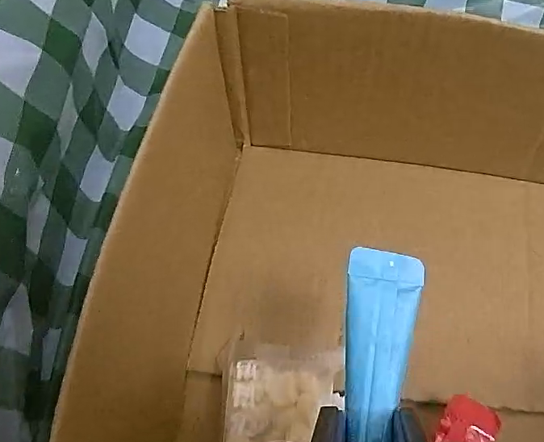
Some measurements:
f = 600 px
the spot at (228,382)–the spot at (490,373) distance (inches) ... 4.7
relative depth the spot at (482,298) wrt the spot at (228,382) (inches) ... 1.5
the spot at (533,233) depth (inches) ... 11.7
depth of the spot at (539,410) (inches) ... 9.6
the spot at (490,373) depth (inches) ... 10.1
the spot at (152,39) depth estimate (inches) ... 16.8
depth at the spot at (274,10) (inches) ... 10.2
